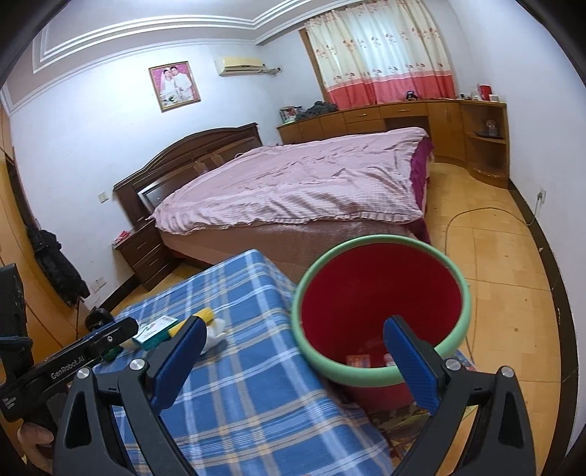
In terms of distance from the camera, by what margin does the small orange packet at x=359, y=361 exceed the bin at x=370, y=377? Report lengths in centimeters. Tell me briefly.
That's about 21.5 centimetres.
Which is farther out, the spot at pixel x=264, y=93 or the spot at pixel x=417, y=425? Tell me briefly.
the spot at pixel x=264, y=93
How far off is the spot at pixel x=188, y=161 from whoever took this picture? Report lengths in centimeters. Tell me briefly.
I'd estimate 216.3 centimetres.
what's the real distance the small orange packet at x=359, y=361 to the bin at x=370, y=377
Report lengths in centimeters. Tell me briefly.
I get 24.1 centimetres.
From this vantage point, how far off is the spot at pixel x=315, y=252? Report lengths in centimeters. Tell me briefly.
The spot at pixel x=315, y=252 sits about 81.4 centimetres away.
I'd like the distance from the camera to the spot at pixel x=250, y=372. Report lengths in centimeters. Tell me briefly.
Looks like 25.3 centimetres.
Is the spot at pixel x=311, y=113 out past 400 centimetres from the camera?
no
